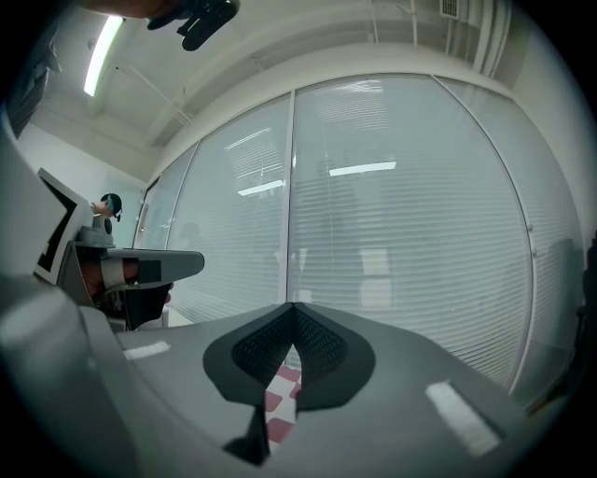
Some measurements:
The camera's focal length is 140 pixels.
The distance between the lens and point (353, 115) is 54 cm.
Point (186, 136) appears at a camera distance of 141 cm.
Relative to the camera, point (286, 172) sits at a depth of 59 cm.
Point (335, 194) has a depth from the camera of 50 cm.
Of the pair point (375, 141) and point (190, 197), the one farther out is point (190, 197).
